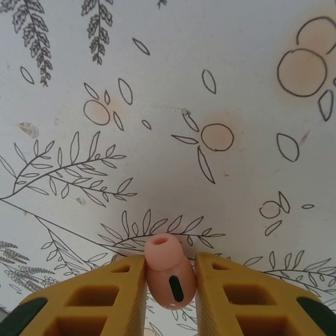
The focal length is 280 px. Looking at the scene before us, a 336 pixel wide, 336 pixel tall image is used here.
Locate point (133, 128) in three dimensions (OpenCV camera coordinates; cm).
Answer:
(-1.0, -1.1, 7.7)

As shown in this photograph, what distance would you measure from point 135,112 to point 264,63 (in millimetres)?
34

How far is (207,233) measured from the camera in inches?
3.46

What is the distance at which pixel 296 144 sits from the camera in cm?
6.8

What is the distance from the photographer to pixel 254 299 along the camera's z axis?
0.073 metres

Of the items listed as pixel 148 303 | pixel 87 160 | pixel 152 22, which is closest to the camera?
pixel 152 22

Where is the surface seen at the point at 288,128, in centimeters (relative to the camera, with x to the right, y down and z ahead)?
(3.0, -1.0, 6.7)

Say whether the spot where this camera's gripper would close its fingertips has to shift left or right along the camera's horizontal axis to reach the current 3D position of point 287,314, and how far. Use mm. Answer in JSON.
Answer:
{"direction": "right", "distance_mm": 24}

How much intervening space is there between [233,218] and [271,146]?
2.5cm

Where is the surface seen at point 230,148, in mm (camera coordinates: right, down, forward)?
(17, -5, 73)

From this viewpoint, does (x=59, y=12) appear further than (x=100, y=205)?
No

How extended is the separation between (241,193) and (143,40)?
4.8 cm

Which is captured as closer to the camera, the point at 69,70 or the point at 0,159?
the point at 69,70

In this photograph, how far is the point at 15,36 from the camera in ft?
0.238

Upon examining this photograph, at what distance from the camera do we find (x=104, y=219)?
0.095 meters

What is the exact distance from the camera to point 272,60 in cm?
6.1

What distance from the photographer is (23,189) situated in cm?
9.8

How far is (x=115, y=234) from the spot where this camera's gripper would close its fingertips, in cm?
2.2

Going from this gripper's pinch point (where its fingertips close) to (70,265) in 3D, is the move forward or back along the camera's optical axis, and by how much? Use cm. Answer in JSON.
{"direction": "forward", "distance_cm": 1.8}

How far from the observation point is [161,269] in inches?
3.38

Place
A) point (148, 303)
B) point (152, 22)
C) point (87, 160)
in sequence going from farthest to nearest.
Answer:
point (148, 303) → point (87, 160) → point (152, 22)

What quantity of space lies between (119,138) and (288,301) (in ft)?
0.195

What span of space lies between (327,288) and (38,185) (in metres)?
0.101

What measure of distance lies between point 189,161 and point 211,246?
0.031 m

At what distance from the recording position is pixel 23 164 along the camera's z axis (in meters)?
0.093

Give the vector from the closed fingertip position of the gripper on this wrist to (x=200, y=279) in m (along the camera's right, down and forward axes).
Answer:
(0.008, -0.001, -0.012)
